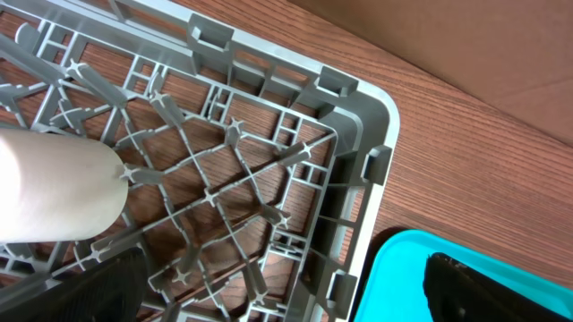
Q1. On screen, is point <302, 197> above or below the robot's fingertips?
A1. above

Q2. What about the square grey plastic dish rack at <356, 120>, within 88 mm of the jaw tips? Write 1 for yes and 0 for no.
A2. 0

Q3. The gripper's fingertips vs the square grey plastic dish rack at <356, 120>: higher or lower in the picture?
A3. lower

